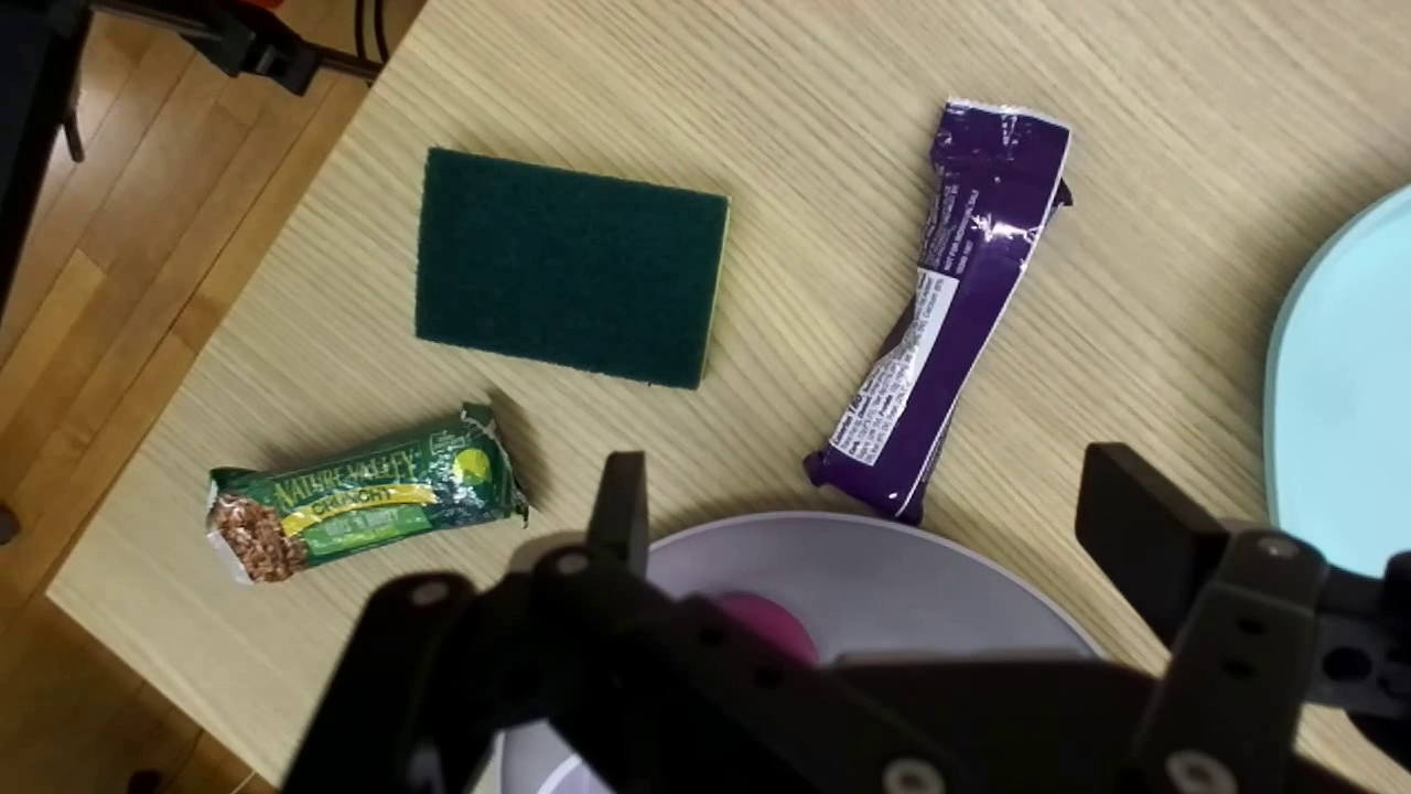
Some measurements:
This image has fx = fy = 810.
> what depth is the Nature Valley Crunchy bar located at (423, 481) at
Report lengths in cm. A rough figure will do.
31 centimetres, roughly.
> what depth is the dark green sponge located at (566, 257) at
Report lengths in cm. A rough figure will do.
29 centimetres, roughly.
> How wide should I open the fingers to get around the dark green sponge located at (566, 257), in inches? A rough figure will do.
About 3 inches, judging by the image.
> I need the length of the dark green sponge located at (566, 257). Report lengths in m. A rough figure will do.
It's about 0.11 metres long.
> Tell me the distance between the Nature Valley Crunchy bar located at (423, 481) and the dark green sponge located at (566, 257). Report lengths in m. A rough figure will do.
~0.10 metres
